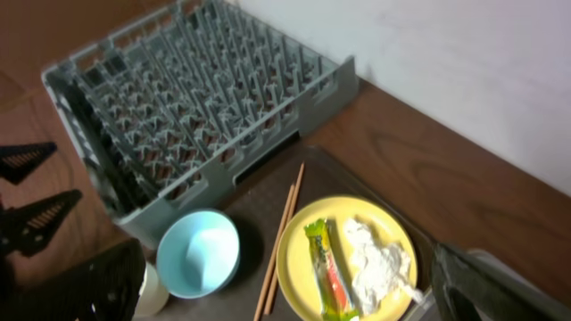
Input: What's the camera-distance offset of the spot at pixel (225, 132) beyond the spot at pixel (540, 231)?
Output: 16.8cm behind.
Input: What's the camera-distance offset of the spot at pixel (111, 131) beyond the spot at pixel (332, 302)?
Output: 21.7cm behind.
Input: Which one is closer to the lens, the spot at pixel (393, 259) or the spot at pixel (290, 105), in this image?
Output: The spot at pixel (393, 259).
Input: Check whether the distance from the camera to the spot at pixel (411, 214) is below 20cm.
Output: No.
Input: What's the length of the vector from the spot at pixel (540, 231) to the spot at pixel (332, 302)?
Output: Somewhere around 30.2cm.
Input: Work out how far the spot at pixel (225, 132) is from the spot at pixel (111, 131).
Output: I'd say 24.1cm.
